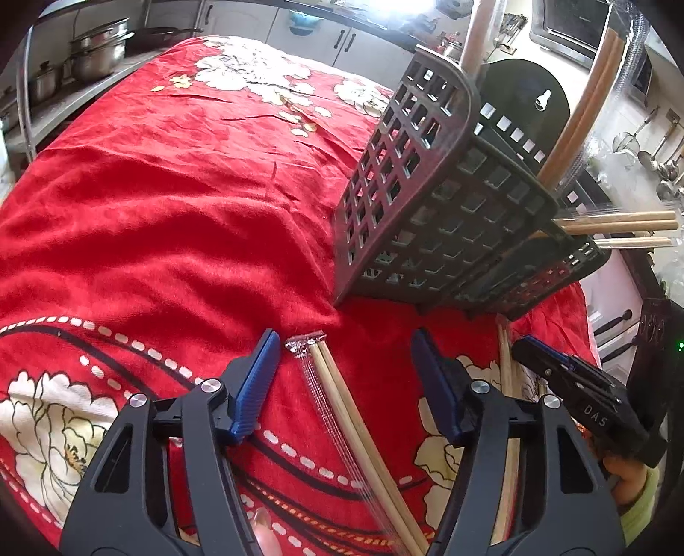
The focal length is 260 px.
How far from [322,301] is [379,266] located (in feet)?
0.116

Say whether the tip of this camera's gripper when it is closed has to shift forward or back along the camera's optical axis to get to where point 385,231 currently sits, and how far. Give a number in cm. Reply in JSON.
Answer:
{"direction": "back", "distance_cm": 2.9}

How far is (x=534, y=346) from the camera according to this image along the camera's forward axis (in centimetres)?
15.6

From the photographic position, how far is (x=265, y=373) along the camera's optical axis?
9.4 centimetres

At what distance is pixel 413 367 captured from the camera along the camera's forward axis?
0.430ft

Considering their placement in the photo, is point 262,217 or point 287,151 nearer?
point 262,217

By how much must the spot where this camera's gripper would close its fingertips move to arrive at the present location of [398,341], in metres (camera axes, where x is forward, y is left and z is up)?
(0.007, -0.031, -0.003)

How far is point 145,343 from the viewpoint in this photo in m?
0.088

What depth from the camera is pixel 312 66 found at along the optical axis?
0.337 meters

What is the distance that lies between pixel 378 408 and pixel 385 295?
62mm

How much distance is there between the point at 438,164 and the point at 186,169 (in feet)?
0.481

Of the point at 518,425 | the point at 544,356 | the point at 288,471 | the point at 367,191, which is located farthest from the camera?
the point at 544,356

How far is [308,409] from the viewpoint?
10.2 cm

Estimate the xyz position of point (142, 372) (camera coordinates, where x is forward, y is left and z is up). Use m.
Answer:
(0.081, 0.083, -0.042)

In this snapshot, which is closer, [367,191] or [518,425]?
[518,425]

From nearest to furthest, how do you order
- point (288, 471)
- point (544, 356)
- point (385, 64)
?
1. point (288, 471)
2. point (544, 356)
3. point (385, 64)

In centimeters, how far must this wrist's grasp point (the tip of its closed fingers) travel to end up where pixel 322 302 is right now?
2.2

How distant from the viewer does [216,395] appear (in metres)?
0.068

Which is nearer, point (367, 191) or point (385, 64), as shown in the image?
point (367, 191)

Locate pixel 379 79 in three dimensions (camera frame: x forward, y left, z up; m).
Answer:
(1.243, -0.228, 1.141)

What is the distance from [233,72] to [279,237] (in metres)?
0.297

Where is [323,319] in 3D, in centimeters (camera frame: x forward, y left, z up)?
(13.0, 0.9, -2.3)

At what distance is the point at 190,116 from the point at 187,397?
8.63 inches

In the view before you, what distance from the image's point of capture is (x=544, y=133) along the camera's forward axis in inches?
4.68

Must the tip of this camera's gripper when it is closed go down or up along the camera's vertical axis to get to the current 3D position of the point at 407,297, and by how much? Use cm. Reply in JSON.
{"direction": "up", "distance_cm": 2.1}

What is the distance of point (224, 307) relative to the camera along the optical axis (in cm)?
11.2

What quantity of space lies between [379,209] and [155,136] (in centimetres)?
17.8
